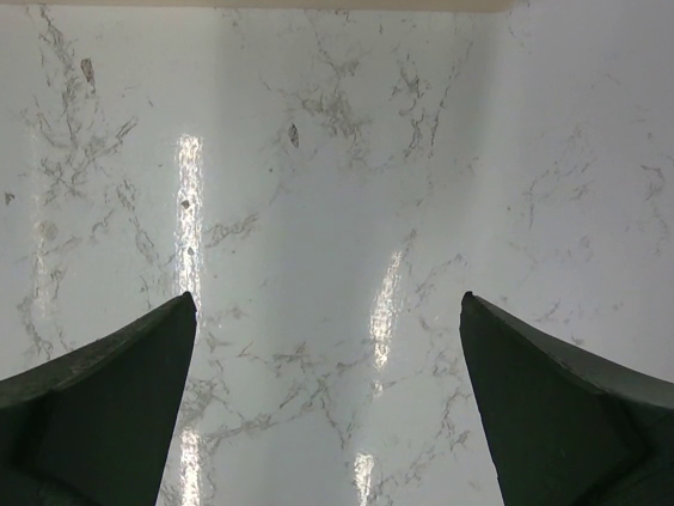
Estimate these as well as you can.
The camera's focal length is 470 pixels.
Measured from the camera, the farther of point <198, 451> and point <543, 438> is point <198, 451>.
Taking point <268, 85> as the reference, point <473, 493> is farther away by 7 cm.
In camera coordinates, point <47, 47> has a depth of 27 cm.
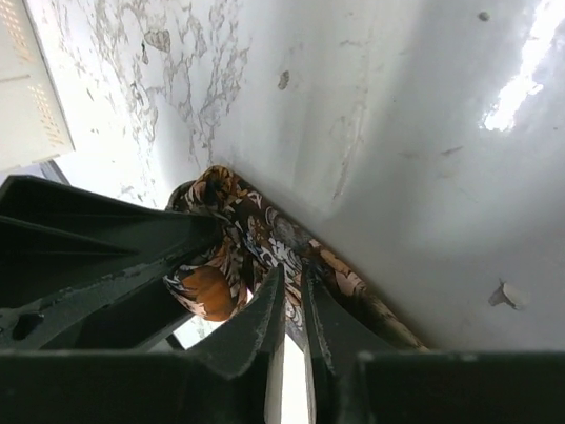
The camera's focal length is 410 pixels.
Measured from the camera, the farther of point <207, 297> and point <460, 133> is point <207, 297>.
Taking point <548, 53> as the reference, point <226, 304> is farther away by 11 cm.
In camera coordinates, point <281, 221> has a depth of 15 cm.
